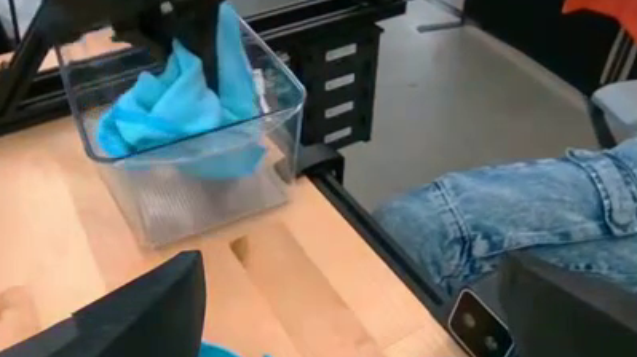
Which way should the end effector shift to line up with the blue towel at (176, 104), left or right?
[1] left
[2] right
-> [1] left
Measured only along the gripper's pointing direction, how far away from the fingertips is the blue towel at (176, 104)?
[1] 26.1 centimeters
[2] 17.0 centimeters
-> [1] 26.1 centimeters
